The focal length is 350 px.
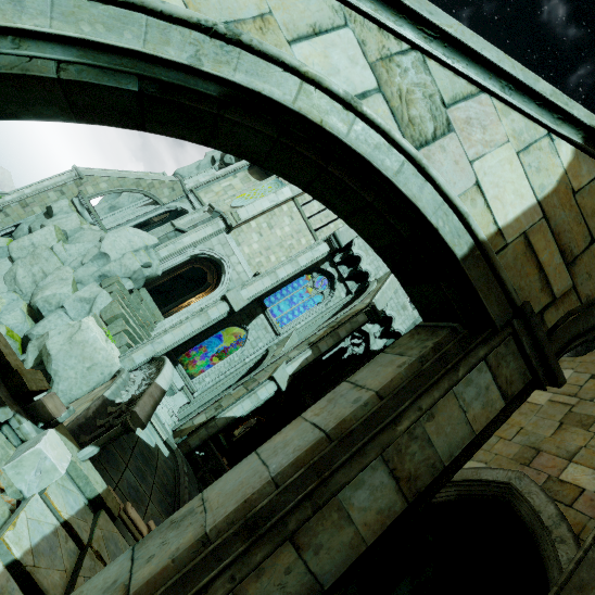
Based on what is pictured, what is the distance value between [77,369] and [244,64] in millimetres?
13884

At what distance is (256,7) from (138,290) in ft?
64.6

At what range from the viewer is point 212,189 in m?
28.2

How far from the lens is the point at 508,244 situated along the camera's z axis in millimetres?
2847

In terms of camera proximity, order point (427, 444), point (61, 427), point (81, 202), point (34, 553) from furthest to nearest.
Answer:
point (81, 202)
point (61, 427)
point (34, 553)
point (427, 444)

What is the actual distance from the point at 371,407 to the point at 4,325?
18765mm

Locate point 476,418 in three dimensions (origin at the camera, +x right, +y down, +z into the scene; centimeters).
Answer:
(135, 92, 260)

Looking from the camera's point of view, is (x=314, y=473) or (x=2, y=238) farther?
(x=2, y=238)

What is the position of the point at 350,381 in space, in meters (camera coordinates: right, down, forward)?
(0.44, 0.70, 2.89)

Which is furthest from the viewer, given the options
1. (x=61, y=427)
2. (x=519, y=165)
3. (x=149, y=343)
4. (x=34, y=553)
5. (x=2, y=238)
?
(x=2, y=238)

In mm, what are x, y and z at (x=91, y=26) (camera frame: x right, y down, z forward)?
(-1088, -1432, 1851)

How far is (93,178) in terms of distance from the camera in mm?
23091

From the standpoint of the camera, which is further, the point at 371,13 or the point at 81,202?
the point at 81,202

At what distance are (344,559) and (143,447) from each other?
28.3 ft

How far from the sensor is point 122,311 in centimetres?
1622

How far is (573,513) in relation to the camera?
5001 mm

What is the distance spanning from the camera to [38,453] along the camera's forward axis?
4517 millimetres

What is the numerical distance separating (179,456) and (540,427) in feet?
34.1

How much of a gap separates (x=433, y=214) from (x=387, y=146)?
607 mm

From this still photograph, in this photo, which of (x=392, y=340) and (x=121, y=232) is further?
(x=392, y=340)

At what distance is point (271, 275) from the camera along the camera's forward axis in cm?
1663

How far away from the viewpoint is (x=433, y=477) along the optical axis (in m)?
2.44

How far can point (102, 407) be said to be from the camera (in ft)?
24.2
